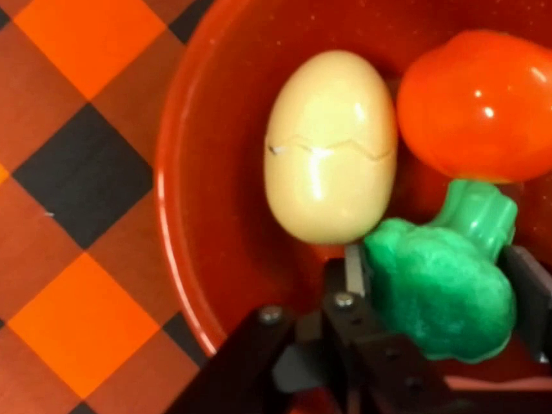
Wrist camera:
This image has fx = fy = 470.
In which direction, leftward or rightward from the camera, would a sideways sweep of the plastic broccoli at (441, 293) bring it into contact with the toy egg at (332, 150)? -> Leftward
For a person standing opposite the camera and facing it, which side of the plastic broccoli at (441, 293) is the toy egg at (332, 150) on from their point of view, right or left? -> Right
